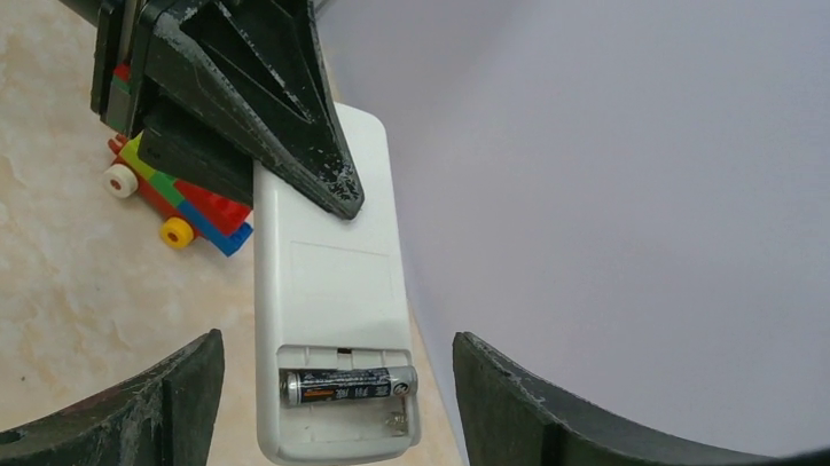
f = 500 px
[request] Splitting the photo into two halves along a vertical line through the gripper, is the colourful toy-brick train at 200,214 missing from the left or right part?
1. right
2. left
[reply] 1
[request] If the colourful toy-brick train at 200,214 is ranked as less distant from the camera than the battery at 308,386, is that ranking correct or wrong?
1. correct
2. wrong
[reply] 2
